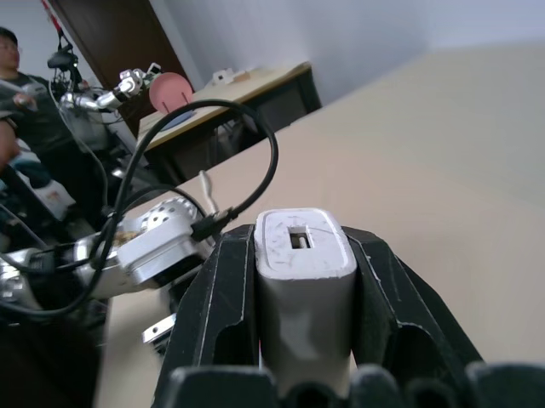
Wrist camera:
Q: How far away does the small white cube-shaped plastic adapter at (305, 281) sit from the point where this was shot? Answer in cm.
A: Its depth is about 6.7cm.
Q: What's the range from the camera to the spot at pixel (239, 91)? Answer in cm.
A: That's 131.4cm.
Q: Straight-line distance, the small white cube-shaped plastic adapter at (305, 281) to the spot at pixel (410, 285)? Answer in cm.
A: Straight line: 2.0cm.
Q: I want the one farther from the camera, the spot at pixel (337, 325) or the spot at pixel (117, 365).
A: The spot at pixel (117, 365) is deeper.
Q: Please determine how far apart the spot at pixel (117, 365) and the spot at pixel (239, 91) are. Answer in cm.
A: Roughly 116.3cm in a straight line.
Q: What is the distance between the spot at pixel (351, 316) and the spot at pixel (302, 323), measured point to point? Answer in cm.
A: I get 1.1cm.
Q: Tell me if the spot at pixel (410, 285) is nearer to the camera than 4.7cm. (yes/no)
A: no
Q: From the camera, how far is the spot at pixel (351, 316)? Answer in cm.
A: Somewhere near 7.3cm.
